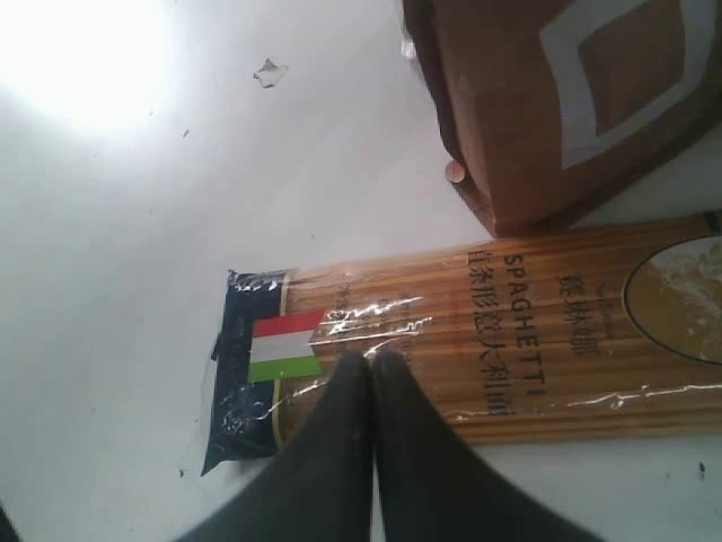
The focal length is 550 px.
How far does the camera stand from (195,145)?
1.188 feet

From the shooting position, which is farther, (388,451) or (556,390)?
(556,390)

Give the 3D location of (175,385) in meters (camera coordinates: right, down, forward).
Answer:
(-0.093, 0.073, 0.282)

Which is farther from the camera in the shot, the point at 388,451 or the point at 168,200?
the point at 168,200

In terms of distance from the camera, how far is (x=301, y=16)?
0.40 m

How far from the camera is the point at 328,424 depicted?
0.285 ft

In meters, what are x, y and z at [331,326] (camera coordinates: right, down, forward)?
(-0.013, 0.039, 0.252)

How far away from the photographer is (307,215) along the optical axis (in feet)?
1.02

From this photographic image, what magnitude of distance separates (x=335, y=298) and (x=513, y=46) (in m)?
0.14

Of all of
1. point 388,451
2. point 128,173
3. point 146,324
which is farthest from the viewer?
point 128,173

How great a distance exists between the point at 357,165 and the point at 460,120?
0.12 meters

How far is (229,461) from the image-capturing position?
0.837ft

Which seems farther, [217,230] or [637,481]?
[217,230]

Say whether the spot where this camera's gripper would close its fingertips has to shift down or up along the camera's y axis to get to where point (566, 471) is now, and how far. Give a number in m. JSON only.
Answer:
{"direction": "down", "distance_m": 0.055}

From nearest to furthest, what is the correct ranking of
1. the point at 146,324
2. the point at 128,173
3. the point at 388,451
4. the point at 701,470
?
the point at 388,451 < the point at 701,470 < the point at 146,324 < the point at 128,173

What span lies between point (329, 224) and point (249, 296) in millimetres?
59

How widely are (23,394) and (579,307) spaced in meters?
0.29

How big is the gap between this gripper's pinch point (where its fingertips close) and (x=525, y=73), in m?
0.12

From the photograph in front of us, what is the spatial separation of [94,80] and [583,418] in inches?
16.00

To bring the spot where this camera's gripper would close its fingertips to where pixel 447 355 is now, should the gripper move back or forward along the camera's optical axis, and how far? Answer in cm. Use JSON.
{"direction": "forward", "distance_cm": 11.2}

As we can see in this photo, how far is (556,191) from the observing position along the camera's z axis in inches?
9.17

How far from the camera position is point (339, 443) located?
0.266 feet

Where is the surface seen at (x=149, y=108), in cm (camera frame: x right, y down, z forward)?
(-14.8, -9.3, 39.3)

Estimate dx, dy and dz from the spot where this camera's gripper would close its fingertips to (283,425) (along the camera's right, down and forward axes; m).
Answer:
(-0.035, 0.047, 0.125)

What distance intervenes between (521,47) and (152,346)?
23.3cm

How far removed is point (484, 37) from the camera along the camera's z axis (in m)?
0.17

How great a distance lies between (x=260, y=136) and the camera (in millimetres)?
350
